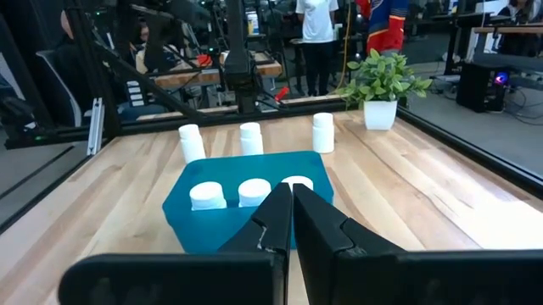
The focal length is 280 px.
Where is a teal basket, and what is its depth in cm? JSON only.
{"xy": [204, 228], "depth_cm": 29.1}
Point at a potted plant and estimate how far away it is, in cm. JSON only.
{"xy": [383, 81], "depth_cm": 55.5}
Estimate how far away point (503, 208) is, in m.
0.34
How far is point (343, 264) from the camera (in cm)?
5.8
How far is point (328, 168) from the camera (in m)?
0.48
